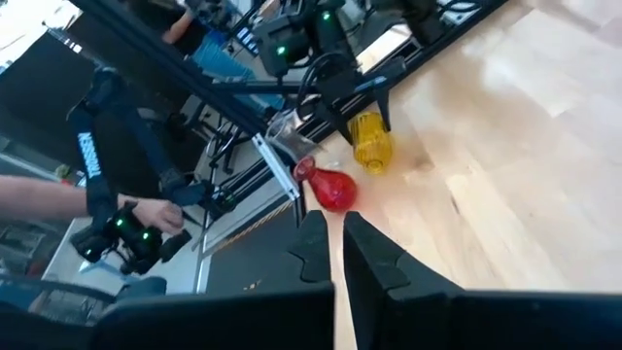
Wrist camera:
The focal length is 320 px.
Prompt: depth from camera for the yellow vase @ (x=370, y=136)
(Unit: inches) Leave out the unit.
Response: 19.2

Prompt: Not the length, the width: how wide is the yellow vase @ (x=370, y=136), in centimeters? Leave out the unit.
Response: 6.0

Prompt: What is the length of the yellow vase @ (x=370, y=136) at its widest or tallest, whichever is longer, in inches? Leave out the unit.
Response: 4.0

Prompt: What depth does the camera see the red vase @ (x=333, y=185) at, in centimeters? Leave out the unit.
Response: 49.3

